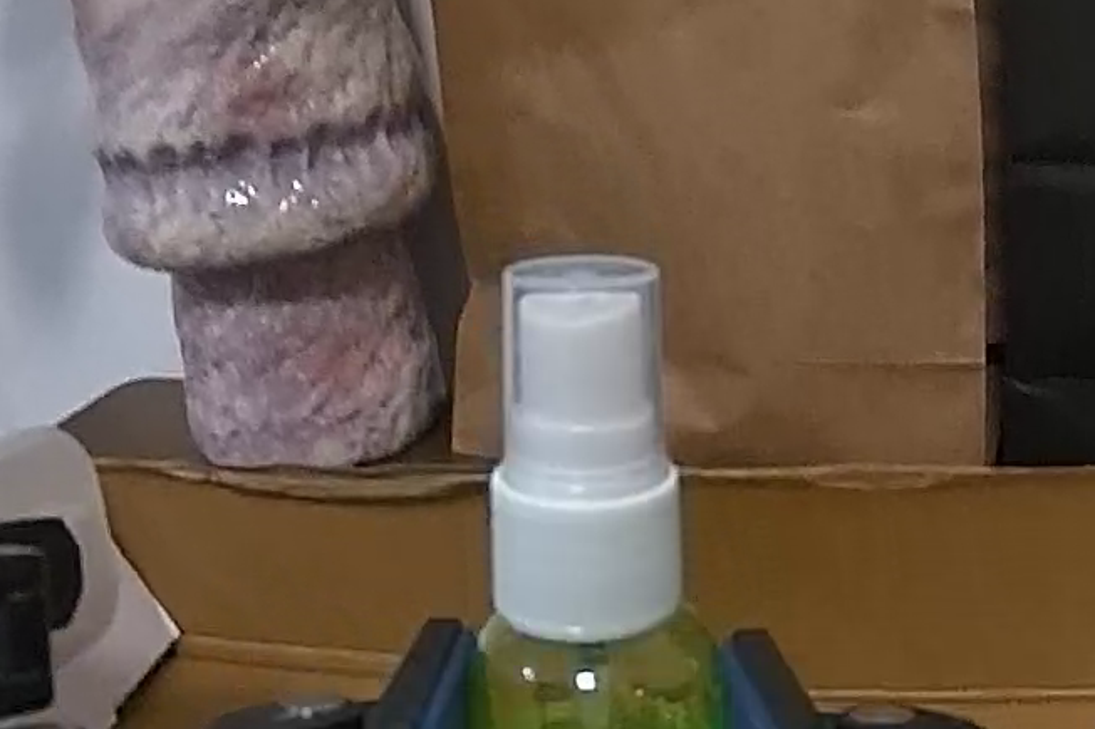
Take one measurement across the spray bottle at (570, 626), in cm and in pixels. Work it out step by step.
Physical size ≈ 2.3 cm
Opposite edges: (481, 632), (695, 620)
Apparent size = √((695 − 481)² + (632 − 620)²) = 214 px
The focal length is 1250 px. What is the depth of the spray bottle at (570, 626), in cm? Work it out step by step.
Depth = focal length × physical size ÷ apparent size = 1250 × 2.3 ÷ 214 = 13.4 cm
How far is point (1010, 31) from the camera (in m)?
0.32
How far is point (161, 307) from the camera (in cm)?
62.9
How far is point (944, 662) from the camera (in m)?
0.31
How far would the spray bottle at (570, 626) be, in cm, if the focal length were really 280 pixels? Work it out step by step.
Depth = focal length × physical size ÷ apparent size = 280 × 2.3 ÷ 214 = 3.0 cm
